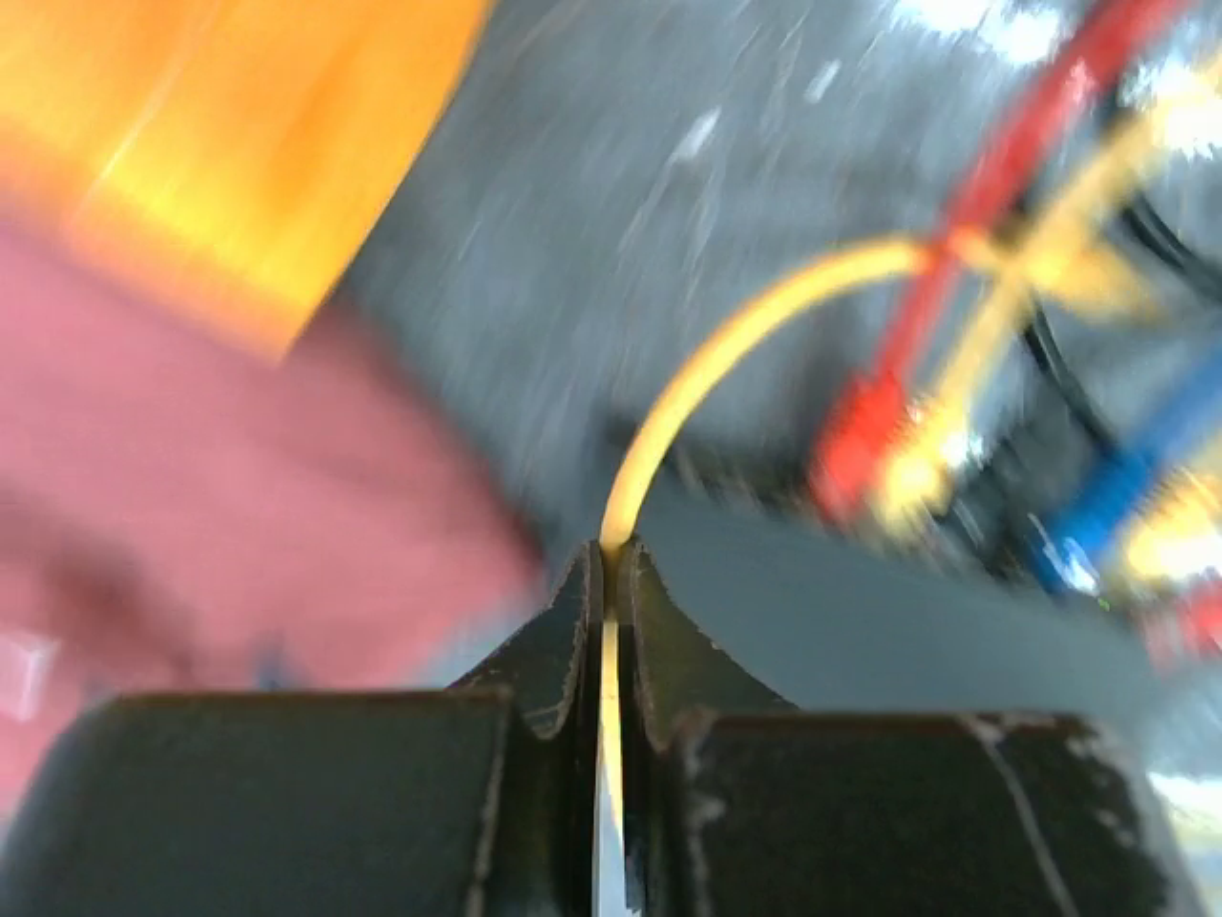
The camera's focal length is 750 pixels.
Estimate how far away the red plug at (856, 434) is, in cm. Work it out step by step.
Real size ≈ 3.8 cm
Edges: (821, 510), (883, 377)
Size in the image = sqrt((883 - 821)^2 + (510 - 377)^2) = 147 px
Depth = focal length * real size / size in the image = 750 * 3.8 / 147 = 19.4 cm
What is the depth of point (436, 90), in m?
0.153
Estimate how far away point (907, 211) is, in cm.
17.7
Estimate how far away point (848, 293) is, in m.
0.187
